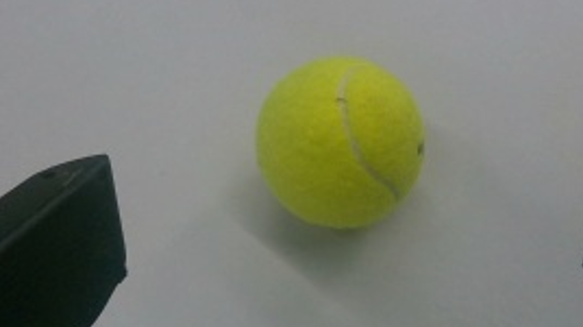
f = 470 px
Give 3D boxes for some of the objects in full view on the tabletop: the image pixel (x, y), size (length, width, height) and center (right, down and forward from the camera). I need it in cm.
1. yellow tennis ball: [340, 142]; [5.8, 4.8, 6.4]; [1.8, 0.1, 18.1] cm

